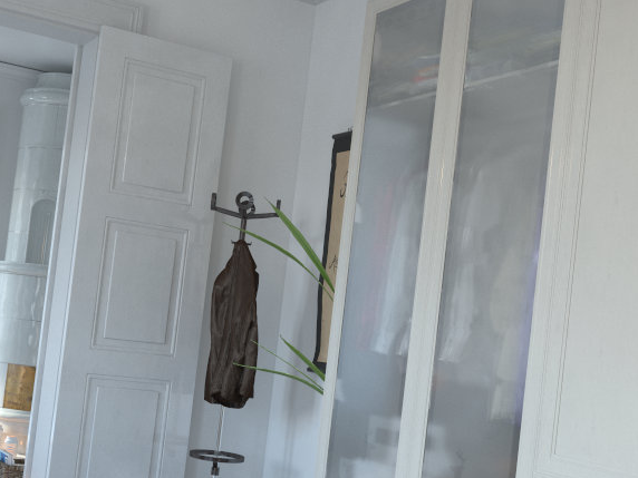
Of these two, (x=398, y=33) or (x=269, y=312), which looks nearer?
(x=269, y=312)

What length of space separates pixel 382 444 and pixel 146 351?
1543 mm

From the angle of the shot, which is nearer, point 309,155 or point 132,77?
point 132,77

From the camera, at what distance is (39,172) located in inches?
272

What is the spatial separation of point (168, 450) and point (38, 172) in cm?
305

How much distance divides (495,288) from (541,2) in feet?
5.42

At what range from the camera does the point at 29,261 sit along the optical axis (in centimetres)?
690

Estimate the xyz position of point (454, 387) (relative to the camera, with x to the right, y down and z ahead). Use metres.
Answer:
(0.70, 0.77, 5.15)

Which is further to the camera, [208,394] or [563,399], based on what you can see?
[208,394]

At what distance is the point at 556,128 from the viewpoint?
2529 millimetres

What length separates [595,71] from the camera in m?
2.45

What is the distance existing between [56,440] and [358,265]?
229 centimetres

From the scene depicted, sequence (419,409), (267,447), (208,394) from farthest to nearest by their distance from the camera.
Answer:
1. (267,447)
2. (208,394)
3. (419,409)

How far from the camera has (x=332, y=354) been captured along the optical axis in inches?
126

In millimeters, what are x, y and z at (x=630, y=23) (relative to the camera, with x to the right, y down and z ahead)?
(714, -494, 2386)

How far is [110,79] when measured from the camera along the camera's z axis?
4481 millimetres

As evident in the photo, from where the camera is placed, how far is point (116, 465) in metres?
4.43

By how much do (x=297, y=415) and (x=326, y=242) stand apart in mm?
846

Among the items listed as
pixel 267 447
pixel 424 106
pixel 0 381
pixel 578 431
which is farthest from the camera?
pixel 0 381

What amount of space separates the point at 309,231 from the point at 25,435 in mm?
3003

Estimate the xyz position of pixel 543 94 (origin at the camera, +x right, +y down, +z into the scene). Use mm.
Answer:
(1121, -724, 5139)

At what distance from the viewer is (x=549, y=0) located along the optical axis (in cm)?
544

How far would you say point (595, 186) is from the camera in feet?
7.86
